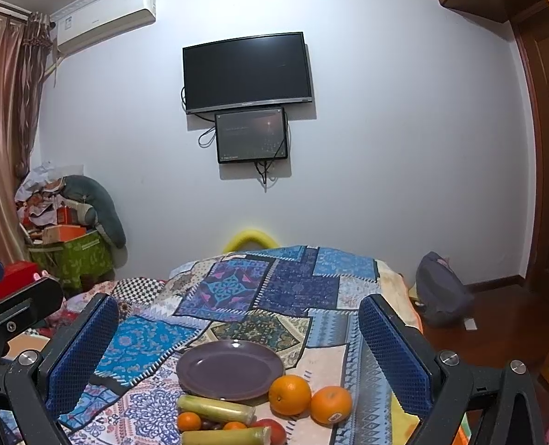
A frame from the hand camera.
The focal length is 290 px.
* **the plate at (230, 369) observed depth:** 46.9cm
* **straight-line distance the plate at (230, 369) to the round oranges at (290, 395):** 15.1cm
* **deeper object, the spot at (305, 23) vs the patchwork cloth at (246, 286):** The spot at (305, 23)
